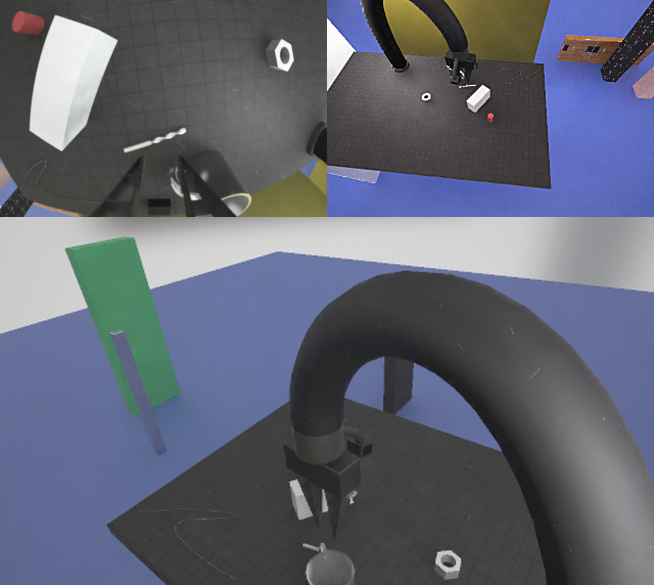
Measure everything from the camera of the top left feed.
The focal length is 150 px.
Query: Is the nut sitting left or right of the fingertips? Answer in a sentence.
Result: To center on the nut, the arm must translate right.
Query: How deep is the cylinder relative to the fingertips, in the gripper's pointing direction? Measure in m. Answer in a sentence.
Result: The remaining forward travel before the fingers are even with the cylinder is 0.012m.
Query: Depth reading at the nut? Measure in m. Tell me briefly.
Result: The depth at the nut is 0.150m.
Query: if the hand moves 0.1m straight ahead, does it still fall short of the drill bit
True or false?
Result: False.
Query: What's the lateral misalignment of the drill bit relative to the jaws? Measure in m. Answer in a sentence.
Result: The off-center distance of the drill bit from the gripper centerline is 0.008m to the left.
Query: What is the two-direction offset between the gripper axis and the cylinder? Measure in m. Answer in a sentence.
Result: Lining up the fingers on the cylinder means moving them 0.155m to the left and 0.147m up.
